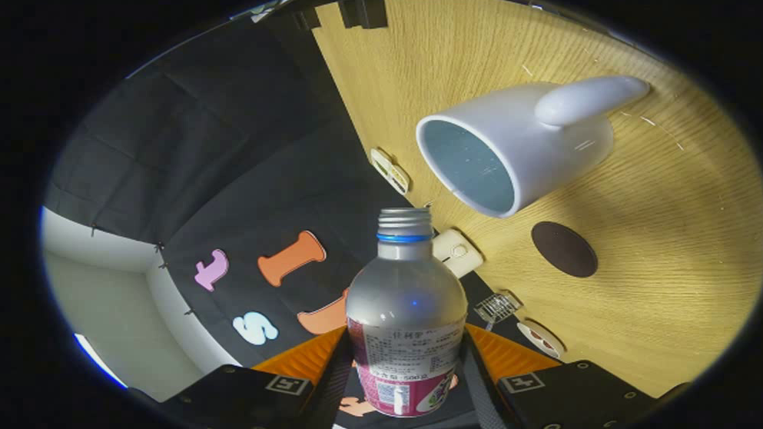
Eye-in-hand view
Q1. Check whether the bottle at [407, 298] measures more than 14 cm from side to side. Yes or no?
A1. No.

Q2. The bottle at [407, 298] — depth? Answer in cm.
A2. 10.6

